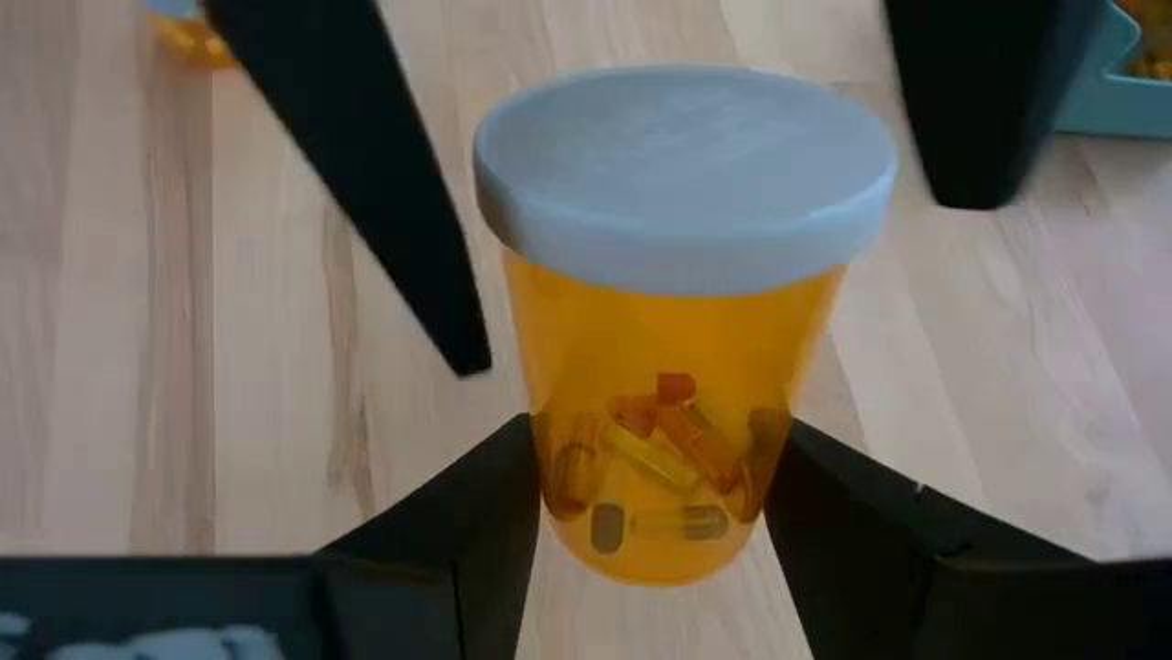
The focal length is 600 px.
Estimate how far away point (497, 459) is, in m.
0.084
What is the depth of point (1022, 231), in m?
0.290
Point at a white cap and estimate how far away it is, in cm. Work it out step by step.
Position in the image: (682, 180)
Opposite edges: (477, 180), (892, 180)
Apparent size = 892 − 477 = 415 px
Actual size ≈ 3.9 cm
Distance from the camera = focal length × actual size ÷ apparent size = 600 × 3.9 ÷ 415 = 5.6 cm
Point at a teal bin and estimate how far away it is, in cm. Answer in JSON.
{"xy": [1117, 103], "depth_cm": 27.8}
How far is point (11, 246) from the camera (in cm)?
19.9
